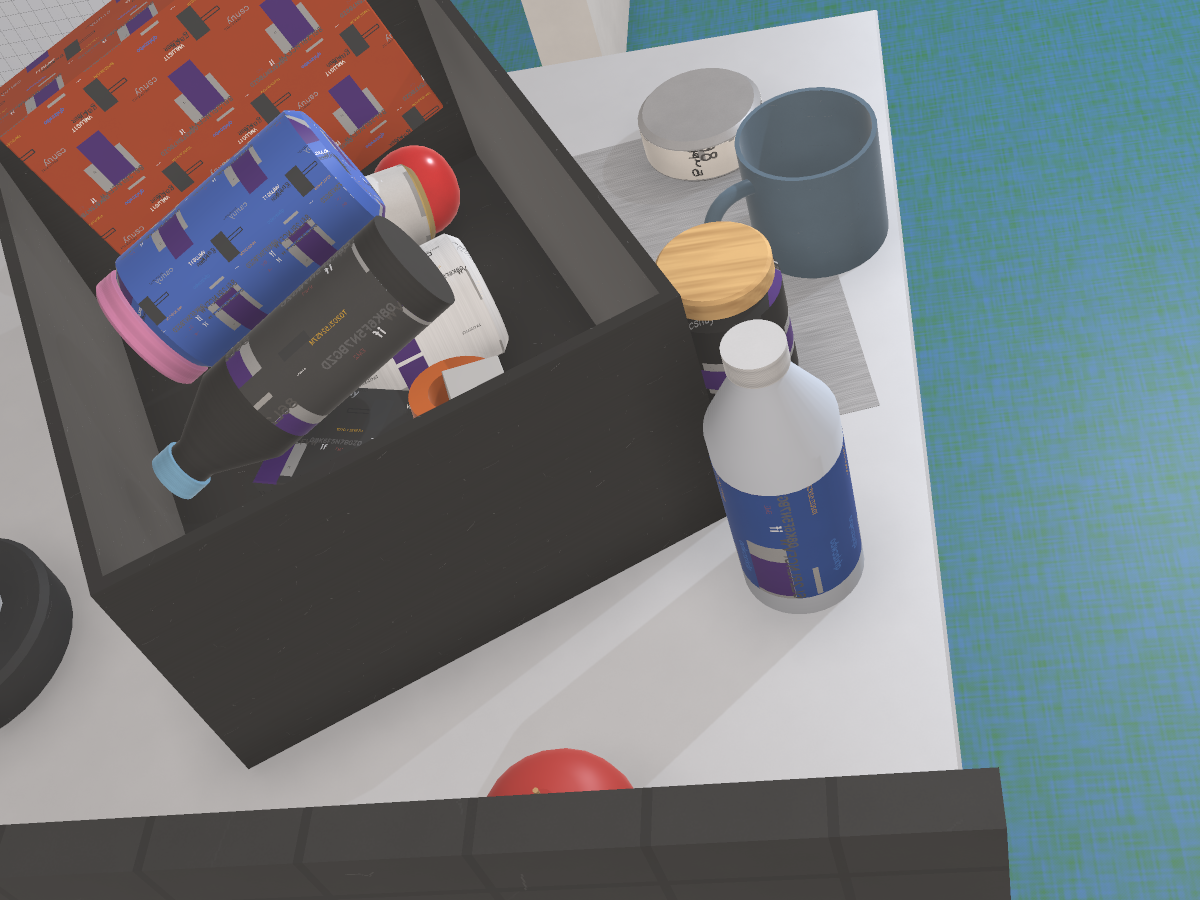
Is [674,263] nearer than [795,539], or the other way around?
[795,539]

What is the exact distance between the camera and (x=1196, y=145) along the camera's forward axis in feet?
6.31

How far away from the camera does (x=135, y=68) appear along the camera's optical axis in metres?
0.82

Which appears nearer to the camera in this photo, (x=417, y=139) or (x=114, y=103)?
(x=114, y=103)

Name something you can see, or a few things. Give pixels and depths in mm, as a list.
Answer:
- mug (819, 206): 858 mm
- jar (237, 247): 773 mm

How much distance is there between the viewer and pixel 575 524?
0.76m

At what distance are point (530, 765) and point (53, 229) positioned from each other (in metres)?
0.53

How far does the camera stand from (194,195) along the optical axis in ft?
2.59

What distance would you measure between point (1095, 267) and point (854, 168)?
1.10m

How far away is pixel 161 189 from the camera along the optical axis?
34.27 inches

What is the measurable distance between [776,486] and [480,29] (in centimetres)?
199.2

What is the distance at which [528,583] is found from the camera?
2.530ft

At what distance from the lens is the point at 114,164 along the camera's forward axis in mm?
851

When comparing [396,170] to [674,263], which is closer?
[674,263]

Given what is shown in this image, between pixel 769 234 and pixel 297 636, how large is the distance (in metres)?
0.38

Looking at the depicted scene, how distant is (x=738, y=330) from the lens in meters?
0.65

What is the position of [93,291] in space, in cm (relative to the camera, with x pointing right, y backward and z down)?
(-34.9, -100.2, -10.9)

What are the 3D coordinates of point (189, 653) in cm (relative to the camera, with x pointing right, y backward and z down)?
(-19.7, -69.8, 9.8)
